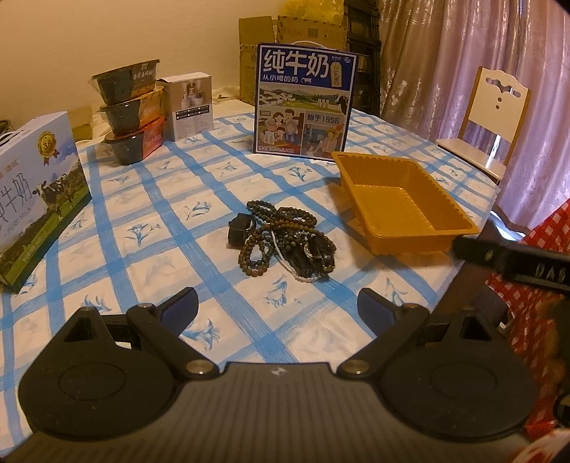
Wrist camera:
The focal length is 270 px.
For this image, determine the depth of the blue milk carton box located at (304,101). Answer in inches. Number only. 22.5
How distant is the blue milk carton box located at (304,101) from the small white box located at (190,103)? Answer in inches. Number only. 13.5
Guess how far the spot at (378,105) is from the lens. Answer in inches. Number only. 72.1
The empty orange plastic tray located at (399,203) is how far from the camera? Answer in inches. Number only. 20.3
